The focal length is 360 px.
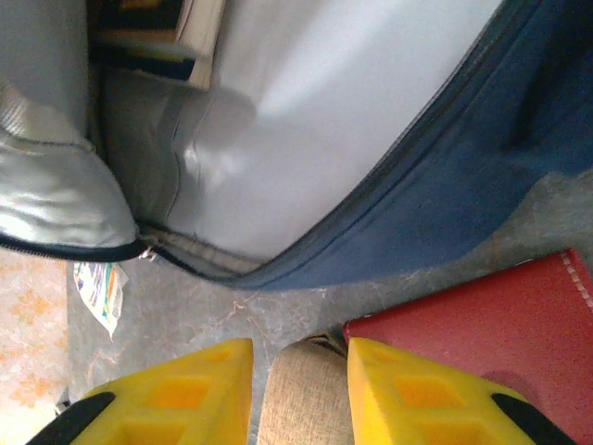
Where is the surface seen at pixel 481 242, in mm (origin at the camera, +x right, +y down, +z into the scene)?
(75, 9, 149)

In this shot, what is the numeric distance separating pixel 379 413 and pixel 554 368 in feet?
0.348

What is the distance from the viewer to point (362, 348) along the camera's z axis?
0.082m

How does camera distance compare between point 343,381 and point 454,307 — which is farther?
point 343,381

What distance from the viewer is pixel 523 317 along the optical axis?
0.134 meters

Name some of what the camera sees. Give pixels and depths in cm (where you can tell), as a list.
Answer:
- small printed packet (98, 285): 44.9 cm
- book (177, 22)
- tan case (301, 400): 18.8 cm

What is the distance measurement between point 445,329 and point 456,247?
3.7cm

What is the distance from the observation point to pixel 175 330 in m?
0.333

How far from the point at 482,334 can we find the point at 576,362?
30mm

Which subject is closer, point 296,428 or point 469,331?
point 469,331

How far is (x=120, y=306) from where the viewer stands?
0.415 m

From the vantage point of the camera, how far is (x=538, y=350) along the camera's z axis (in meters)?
0.132

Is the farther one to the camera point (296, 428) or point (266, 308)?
point (266, 308)

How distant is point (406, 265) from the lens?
0.150m

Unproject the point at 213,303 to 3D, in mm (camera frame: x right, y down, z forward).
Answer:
(-69, 67, 290)

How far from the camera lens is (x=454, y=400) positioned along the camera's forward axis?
0.213ft

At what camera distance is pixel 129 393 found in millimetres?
64
